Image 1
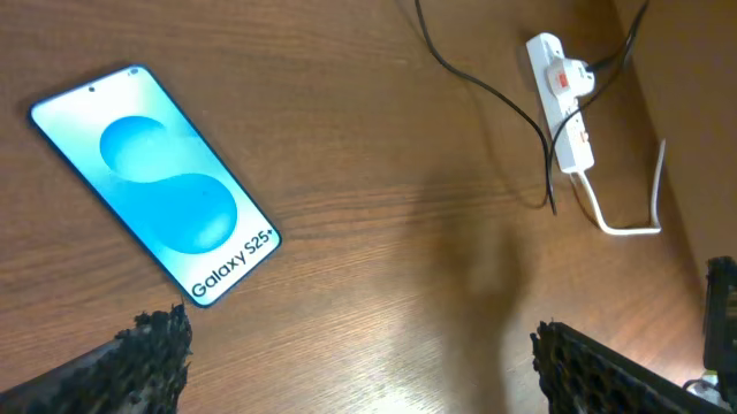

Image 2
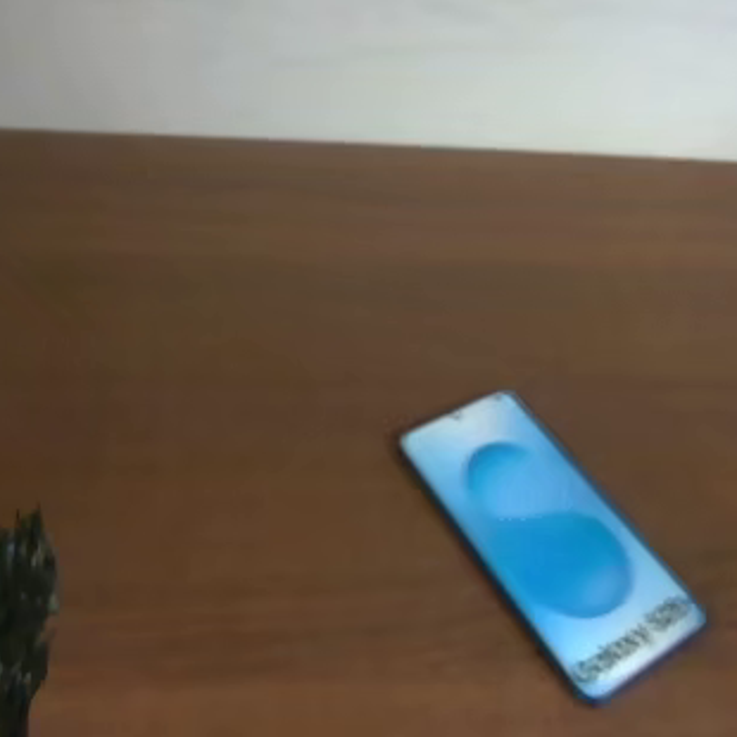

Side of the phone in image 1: left.
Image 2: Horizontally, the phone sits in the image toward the right.
